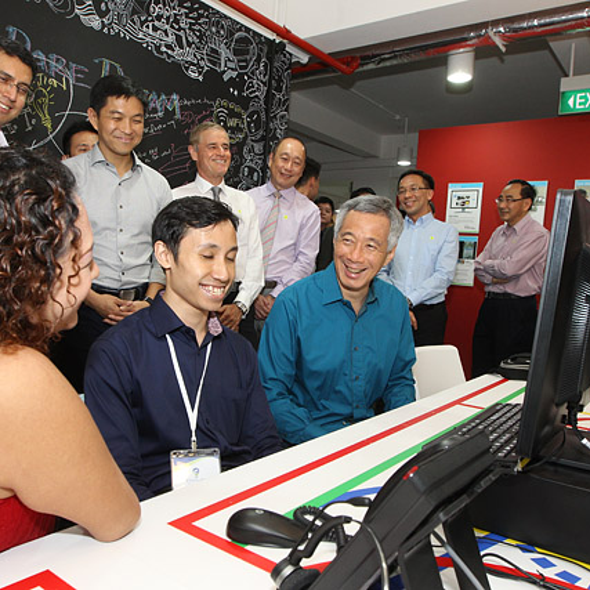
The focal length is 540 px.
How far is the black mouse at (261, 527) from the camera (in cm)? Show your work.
Edge pixels: (226, 524), (305, 532)
Actual size ≈ 12.4 cm
Apparent size = sqrt((305 - 226)^2 + (532 - 524)^2) = 79 px
Depth = focal length * actual size / apparent size = 540 * 12.4 / 79 = 84.8 cm
